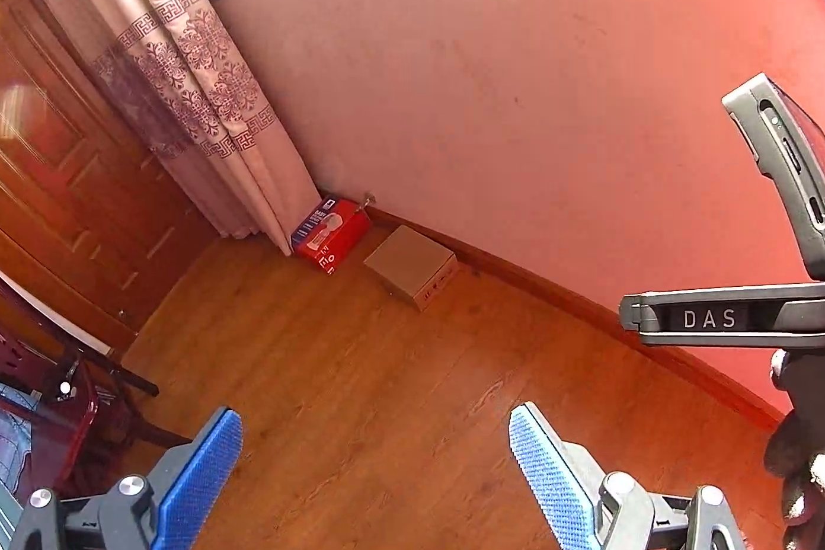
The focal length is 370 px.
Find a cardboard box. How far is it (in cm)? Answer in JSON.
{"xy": [412, 266], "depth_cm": 93.6}
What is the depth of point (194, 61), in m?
0.609
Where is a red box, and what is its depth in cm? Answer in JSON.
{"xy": [329, 234], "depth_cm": 108.9}
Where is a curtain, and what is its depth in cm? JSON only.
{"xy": [189, 83], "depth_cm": 65.2}
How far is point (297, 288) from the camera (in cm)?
113.7
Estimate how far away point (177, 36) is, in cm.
54.4
